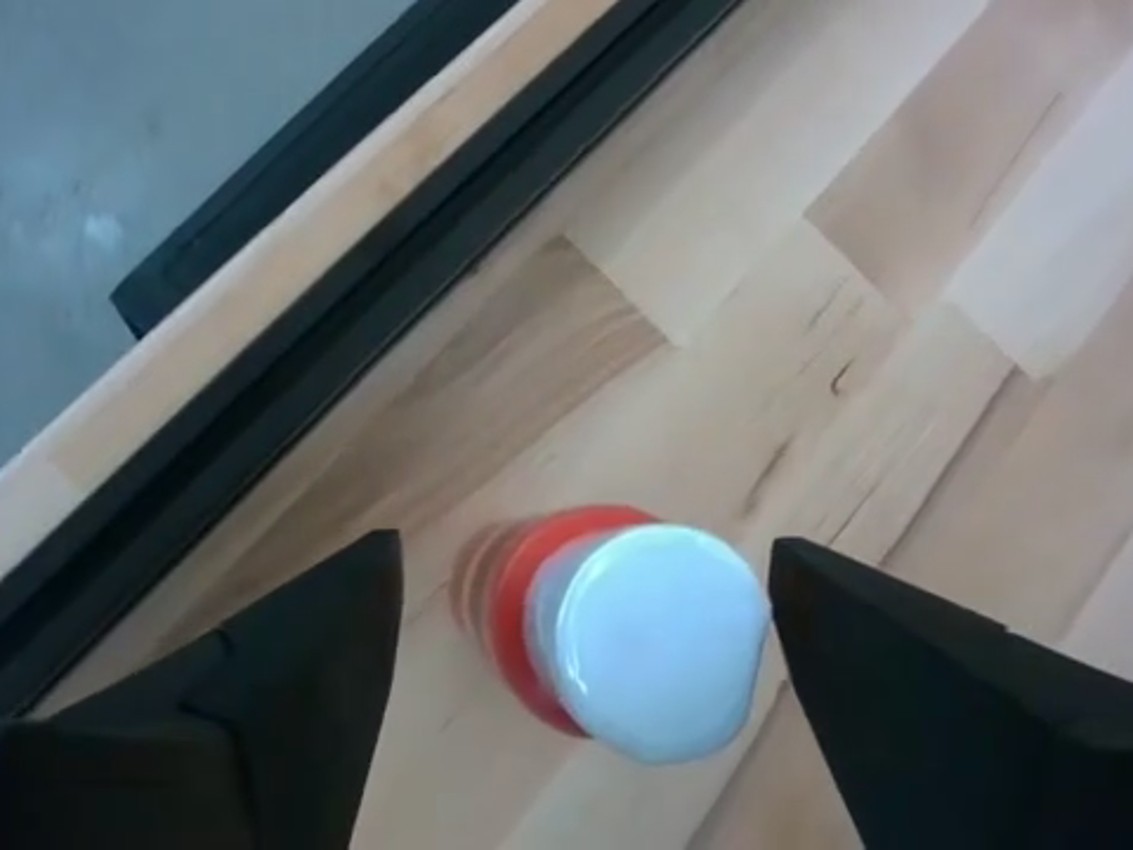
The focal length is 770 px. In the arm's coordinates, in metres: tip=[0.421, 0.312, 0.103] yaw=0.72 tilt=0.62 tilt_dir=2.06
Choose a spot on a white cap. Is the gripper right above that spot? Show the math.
White cap: at (631, 643)
Spot straight below the gripper: (589, 565)
Error right in the image ~ -0.001 m
Error up in the image ~ -0.011 m
Image right, in the arm's axes = (cos(yaw), sin(yaw)) = (cos(0.72), sin(0.72)) = (0.752, 0.659)
Image up, in the arm's axes = (-sin(yaw), cos(yaw)) = (-0.659, 0.752)
Move = error right * image right + error up * image up = -0.001 * (0.752, 0.659) + (-0.011) * (-0.659, 0.752) = (0.006, -0.009) m
Goal = tip + move = (0.421, 0.312) + (0.006, -0.009) = (0.427, 0.303) m
Length of the move = sqrt(0.006**2 + (-0.009)**2) = 0.011 m
Lined up (within 0.02 m)? 0.011 < 0.02, so yes
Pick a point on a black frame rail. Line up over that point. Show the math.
Black frame rail: at (348, 355)
Spot straight below the gripper: (589, 565)
Error right in the image ~ -0.040 m
Error up in the image ~ 0.050 m
Image right, in the arm's axes = (cos(yaw), sin(yaw)) = (cos(0.72), sin(0.72)) = (0.752, 0.659)
Image up, in the arm's axes = (-sin(yaw), cos(yaw)) = (-0.659, 0.752)
Move = error right * image right + error up * image up = -0.040 * (0.752, 0.659) + 0.050 * (-0.659, 0.752) = (-0.063, 0.011) m
Goal = tip + move = (0.421, 0.312) + (-0.063, 0.011) = (0.358, 0.323) m
Length of the move = sqrt((-0.063)**2 + 0.011**2) = 0.064 m
Lined up before the move (within 0.02 m)? 0.064 >= 0.02, so no
